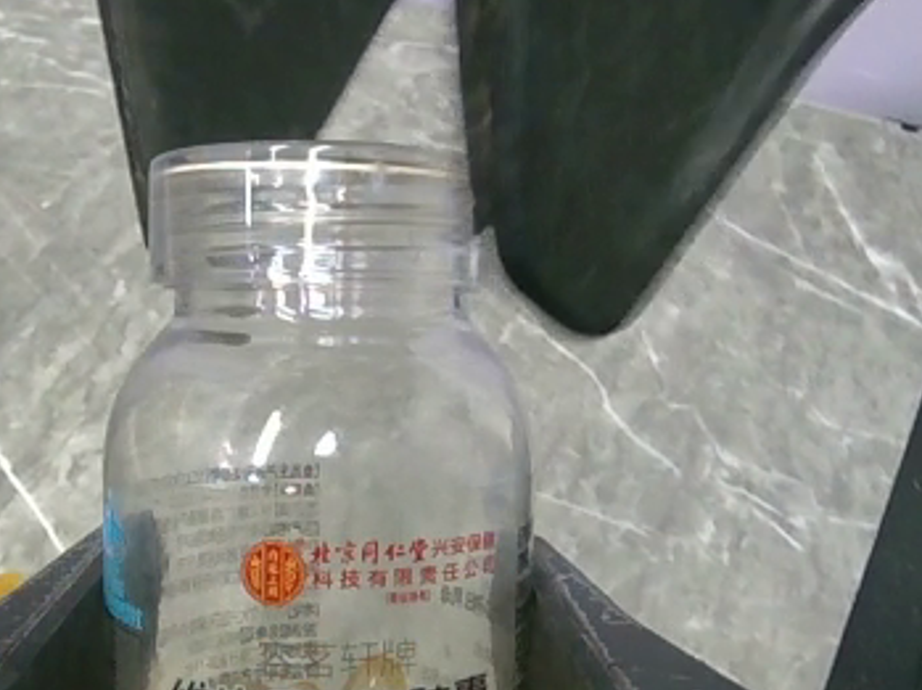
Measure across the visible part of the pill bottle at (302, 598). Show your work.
True size ≈ 4.4 cm
Edges: (109, 598), (519, 598)
Apparent size = 519 - 109 = 410 px
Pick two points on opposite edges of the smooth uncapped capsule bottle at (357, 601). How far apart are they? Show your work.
True size ≈ 4.4 cm
Edges: (109, 601), (519, 601)
Apparent size = 519 - 109 = 410 px
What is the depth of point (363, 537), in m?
0.101
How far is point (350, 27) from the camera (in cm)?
14.7
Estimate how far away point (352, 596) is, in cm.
10.1
